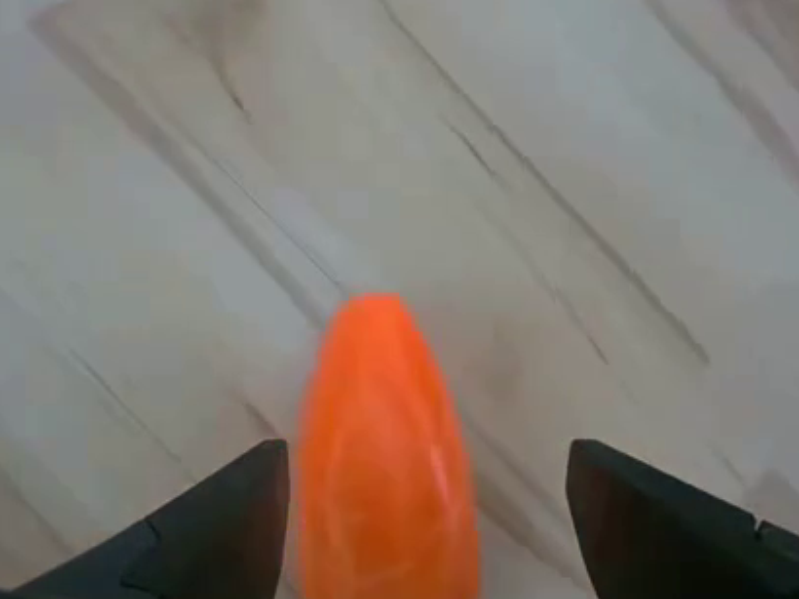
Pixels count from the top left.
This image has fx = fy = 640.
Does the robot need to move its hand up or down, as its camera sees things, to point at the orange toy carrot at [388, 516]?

Down.

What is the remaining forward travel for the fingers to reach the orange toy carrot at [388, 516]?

About 0.7 centimetres.

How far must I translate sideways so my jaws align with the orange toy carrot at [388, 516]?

Left 0.7 centimetres.

